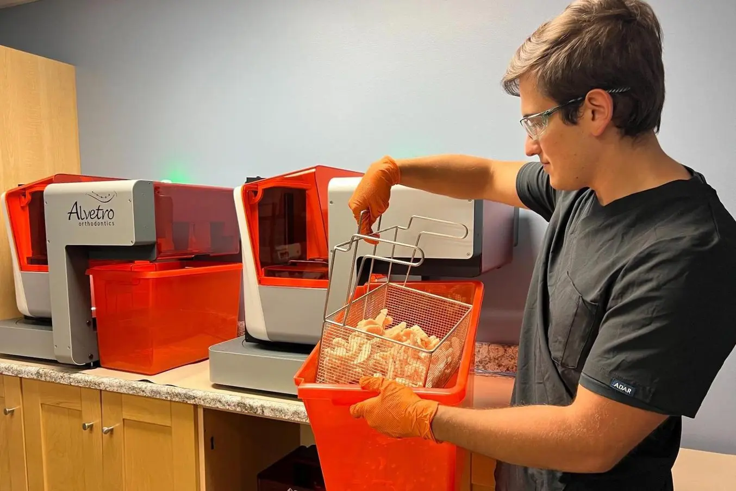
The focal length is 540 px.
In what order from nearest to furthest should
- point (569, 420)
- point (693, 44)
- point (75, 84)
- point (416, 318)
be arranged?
point (569, 420)
point (416, 318)
point (693, 44)
point (75, 84)

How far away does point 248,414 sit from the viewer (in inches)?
55.3

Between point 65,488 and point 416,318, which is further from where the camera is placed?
point 65,488

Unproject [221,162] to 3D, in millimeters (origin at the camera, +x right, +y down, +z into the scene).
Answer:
(-566, -319, 2078)

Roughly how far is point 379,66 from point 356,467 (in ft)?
4.40

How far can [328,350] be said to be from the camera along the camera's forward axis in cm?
94

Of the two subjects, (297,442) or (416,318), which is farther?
(297,442)

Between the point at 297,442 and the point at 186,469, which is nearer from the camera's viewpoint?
the point at 186,469

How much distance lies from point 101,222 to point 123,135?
0.86 m

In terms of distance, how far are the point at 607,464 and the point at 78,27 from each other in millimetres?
2514

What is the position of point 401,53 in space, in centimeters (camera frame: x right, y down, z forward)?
(11, -64, 179)

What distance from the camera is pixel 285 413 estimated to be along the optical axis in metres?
1.34

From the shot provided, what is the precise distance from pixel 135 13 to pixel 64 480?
1.74 metres

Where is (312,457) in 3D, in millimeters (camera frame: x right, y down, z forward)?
(-178, 685, 1738)

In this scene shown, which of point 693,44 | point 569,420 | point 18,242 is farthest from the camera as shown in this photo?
point 18,242

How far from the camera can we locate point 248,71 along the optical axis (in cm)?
200

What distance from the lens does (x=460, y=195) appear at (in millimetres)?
1219

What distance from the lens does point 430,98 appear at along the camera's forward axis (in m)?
1.76

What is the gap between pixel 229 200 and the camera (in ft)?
6.11

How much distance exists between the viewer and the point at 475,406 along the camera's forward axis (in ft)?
4.48

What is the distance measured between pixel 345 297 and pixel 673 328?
0.75m

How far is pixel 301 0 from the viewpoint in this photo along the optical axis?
1904 millimetres

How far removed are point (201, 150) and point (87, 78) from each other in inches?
26.3
